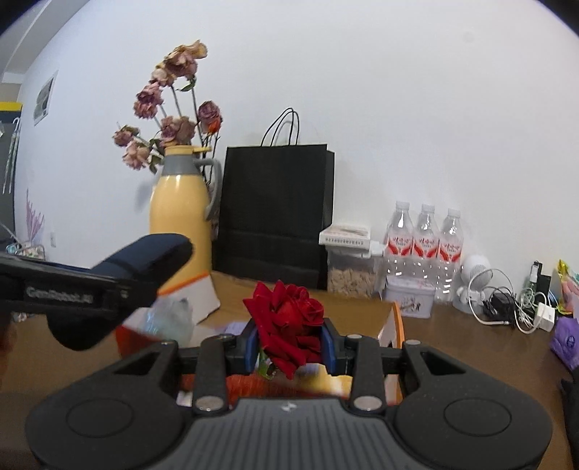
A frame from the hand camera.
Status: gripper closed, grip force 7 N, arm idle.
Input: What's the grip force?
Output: The grip force is 7 N.
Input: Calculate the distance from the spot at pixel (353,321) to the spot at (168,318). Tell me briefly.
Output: Best guess: 27.5 cm.
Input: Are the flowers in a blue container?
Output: No, the container holding the flowers is yellow.
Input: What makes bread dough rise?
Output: Yeast
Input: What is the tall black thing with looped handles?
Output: It's a black carrier bag standing upright.
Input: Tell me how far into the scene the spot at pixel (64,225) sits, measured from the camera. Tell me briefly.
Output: About 106.3 cm from the camera.
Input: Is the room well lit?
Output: Yes, the room is brightly and evenly lit.
